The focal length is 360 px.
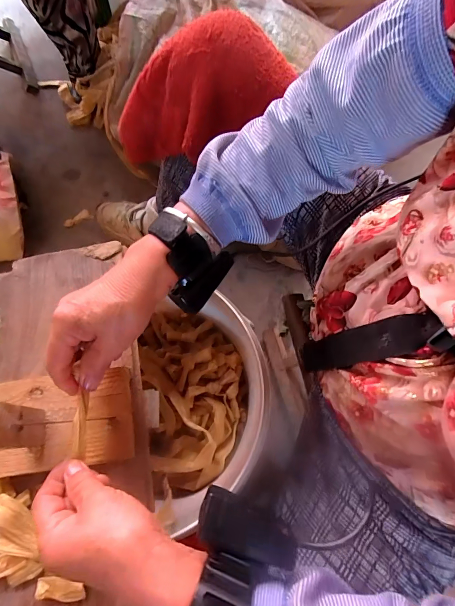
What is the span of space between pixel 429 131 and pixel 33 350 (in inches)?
16.59

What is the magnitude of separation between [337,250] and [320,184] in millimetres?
112

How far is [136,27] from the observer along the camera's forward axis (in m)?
0.72

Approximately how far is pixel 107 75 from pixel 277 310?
2.354ft

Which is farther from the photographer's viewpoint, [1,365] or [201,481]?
[201,481]

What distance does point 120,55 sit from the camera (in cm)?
73.5

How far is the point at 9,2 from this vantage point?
105.1 cm

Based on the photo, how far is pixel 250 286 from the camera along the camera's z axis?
756mm

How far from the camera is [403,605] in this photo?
0.26 metres

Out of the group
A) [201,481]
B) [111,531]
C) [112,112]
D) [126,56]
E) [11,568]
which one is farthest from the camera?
[112,112]

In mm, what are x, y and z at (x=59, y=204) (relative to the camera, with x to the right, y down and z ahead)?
(-413, -243, 841)

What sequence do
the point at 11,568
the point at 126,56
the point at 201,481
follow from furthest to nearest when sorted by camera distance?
the point at 126,56
the point at 201,481
the point at 11,568

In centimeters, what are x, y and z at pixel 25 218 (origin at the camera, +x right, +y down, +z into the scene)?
(-51.0, -21.4, 86.0)

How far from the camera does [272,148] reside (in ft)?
0.93

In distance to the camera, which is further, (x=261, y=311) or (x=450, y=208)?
(x=261, y=311)

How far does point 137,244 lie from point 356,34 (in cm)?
22.7

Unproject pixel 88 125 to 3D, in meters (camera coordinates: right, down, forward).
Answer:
(-0.374, -0.479, 0.918)

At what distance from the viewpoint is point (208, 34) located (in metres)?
0.36

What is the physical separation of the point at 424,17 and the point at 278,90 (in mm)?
208

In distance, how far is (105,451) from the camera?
34.4 centimetres

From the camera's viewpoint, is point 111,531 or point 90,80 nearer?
point 111,531

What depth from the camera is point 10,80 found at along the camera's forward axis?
99.9cm

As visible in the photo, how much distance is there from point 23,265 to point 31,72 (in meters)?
0.95
